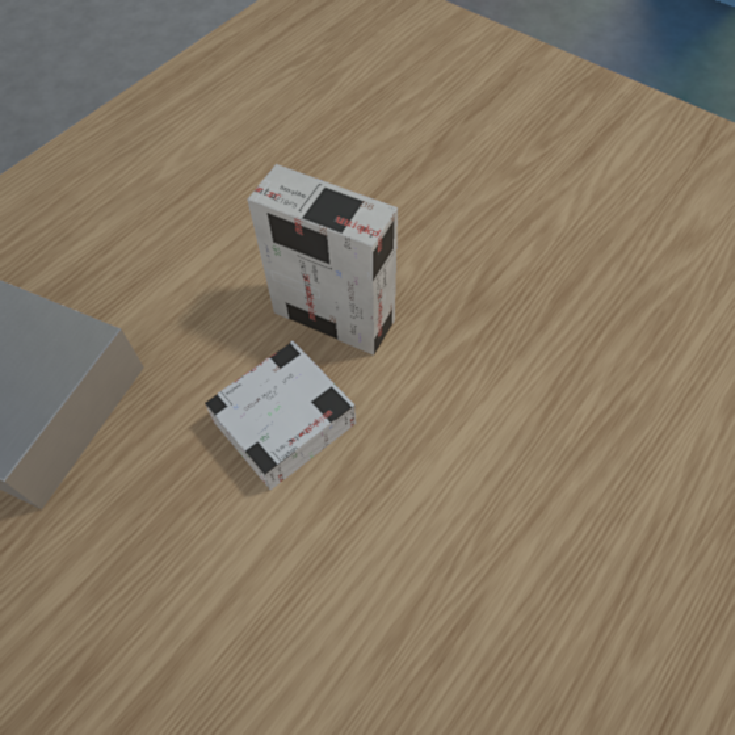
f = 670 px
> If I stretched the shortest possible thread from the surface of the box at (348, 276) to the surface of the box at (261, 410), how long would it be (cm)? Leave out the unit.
3.7
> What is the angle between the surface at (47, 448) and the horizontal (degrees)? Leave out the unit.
90
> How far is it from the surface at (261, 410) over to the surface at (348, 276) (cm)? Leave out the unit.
12.9
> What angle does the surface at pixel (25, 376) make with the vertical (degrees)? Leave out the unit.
90
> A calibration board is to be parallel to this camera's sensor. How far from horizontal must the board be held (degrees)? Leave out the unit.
31
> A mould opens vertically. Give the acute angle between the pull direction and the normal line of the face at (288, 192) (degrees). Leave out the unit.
0
